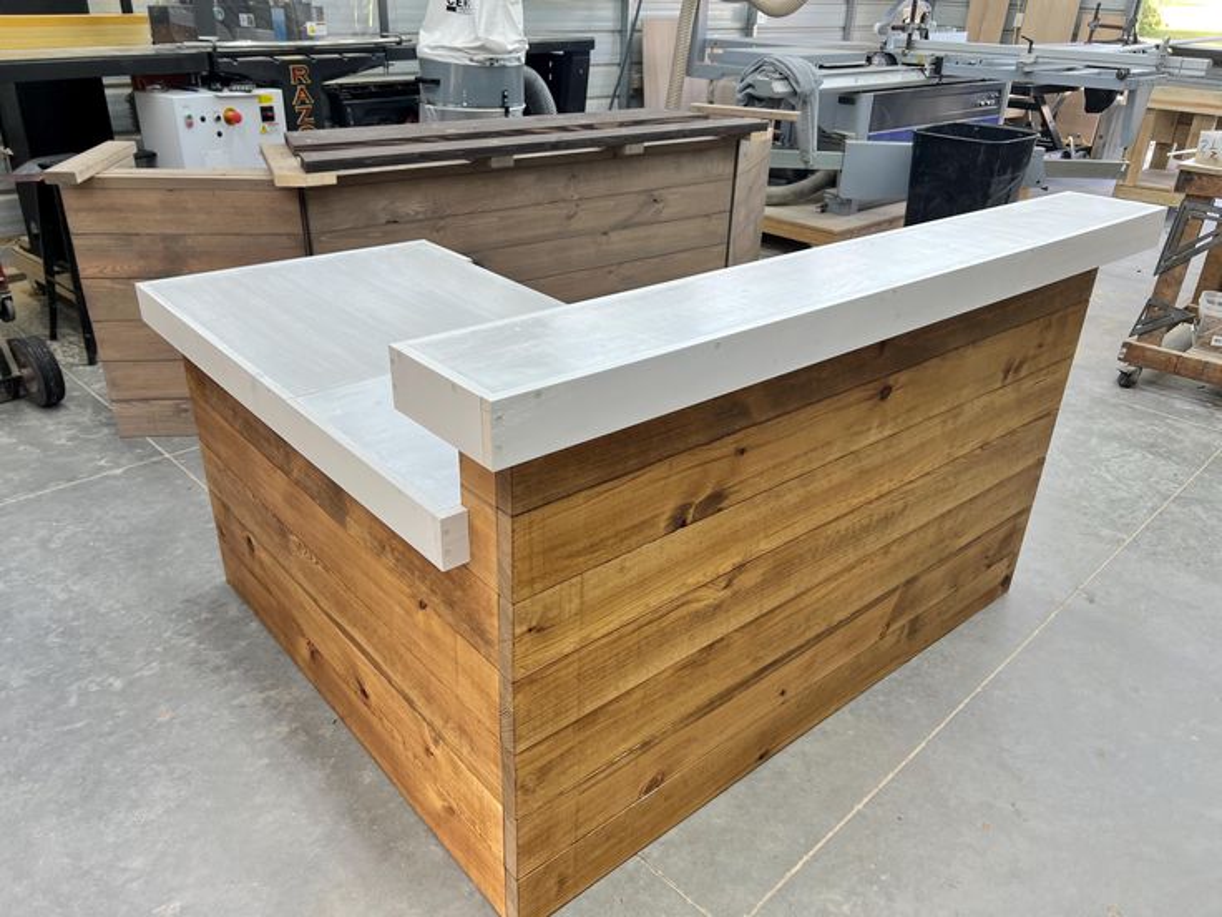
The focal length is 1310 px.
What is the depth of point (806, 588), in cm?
332.5
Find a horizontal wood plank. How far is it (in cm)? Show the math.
Location: (771, 397)
Endpoints: (502, 497), (1090, 283)
Apparent span = sqrt((1090 - 502)**2 + (497 - 283)**2) = 626 px
Actual span ~ 133.3 cm
Depth = focal length * actual span / apparent span = 1310 * 133.3 / 626 = 279.0 cm
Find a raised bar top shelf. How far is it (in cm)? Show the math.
Location: (738, 326)
Endpoints: (405, 412), (1163, 213)
Apparent span = sqrt((1163 - 405)**2 + (412 - 213)**2) = 784 px
Actual span ~ 157.0 cm
Depth = focal length * actual span / apparent span = 1310 * 157.0 / 784 = 262.3 cm
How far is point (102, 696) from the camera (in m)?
3.707
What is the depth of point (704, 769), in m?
3.322
